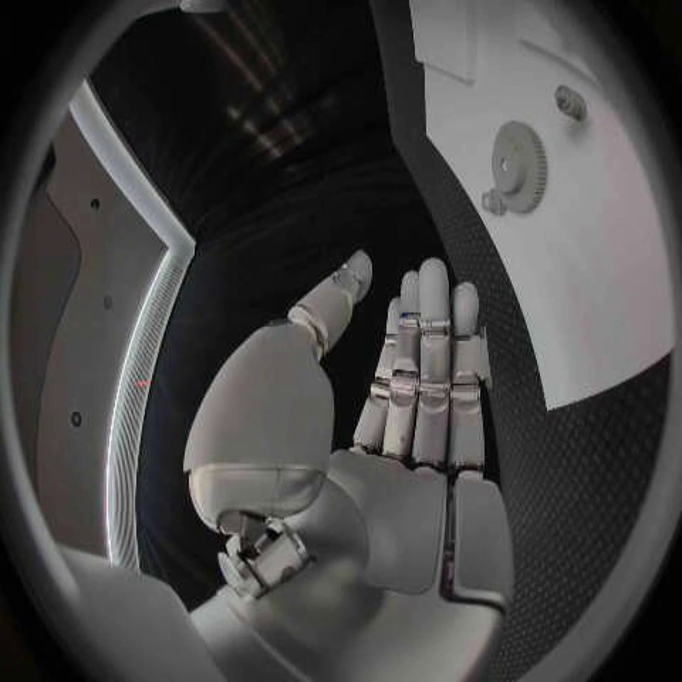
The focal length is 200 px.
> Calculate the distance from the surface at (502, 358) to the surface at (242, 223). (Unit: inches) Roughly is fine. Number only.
59
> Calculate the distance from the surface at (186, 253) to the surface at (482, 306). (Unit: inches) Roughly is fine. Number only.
72
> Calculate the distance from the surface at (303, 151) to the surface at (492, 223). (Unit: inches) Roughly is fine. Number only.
51
